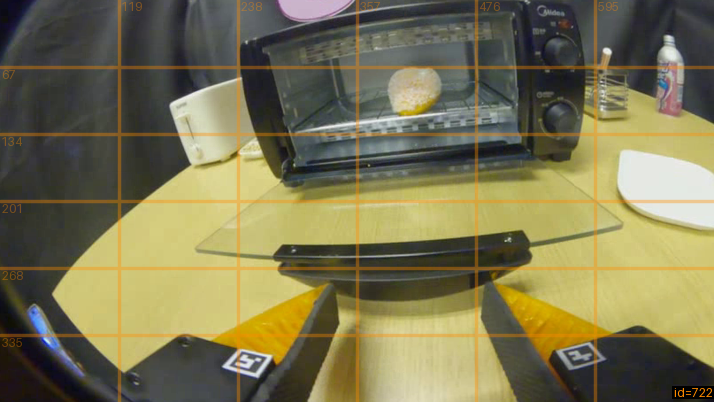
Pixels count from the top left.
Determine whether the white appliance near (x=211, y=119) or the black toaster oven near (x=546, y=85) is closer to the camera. black toaster oven
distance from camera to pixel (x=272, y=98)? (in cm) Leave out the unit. 27.7
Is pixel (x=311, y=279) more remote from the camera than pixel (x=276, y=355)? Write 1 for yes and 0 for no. 1
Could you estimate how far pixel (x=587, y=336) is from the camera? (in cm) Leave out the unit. 7.0
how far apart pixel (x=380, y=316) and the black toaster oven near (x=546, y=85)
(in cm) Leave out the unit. 26.1
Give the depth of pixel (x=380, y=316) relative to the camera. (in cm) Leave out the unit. 16.2
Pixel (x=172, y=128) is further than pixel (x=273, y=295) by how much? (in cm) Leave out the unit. 57.4
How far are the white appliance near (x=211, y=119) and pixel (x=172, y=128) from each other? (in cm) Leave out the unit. 41.6
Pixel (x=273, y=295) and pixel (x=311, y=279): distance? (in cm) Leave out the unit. 5.6
